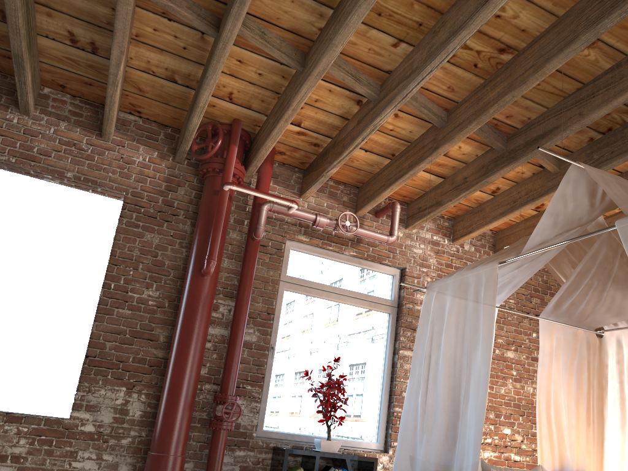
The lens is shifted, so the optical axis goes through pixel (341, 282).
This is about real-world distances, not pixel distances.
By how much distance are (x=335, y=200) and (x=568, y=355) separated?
2.52 meters

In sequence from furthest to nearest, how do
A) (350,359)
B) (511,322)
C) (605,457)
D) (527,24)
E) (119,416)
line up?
(511,322) → (350,359) → (605,457) → (119,416) → (527,24)

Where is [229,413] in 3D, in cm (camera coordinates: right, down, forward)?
(-83, 98, 404)

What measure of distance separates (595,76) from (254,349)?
3282 millimetres

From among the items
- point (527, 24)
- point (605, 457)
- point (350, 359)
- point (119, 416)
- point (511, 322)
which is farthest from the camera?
point (511, 322)

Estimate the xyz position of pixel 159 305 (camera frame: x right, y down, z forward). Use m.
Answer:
(-1.46, 0.19, 4.36)

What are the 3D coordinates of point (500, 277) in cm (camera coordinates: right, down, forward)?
(113, -3, 386)

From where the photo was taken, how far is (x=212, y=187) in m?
4.44

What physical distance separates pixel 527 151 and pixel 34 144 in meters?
3.79

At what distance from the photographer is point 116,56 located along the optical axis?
3.47 meters

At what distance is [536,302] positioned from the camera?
6155 millimetres

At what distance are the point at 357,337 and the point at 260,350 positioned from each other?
3.30 feet

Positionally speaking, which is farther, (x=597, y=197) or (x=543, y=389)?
(x=543, y=389)

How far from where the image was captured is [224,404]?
4173mm

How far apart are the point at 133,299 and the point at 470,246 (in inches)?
137

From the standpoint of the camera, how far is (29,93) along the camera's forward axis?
155 inches

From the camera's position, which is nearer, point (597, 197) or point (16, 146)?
point (597, 197)

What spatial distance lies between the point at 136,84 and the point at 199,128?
58cm

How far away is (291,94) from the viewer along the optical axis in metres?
3.82

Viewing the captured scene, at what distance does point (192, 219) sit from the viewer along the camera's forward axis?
4.61 meters

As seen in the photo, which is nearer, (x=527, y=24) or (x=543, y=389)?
(x=527, y=24)

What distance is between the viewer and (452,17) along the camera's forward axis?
314cm

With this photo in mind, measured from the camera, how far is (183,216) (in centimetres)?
459
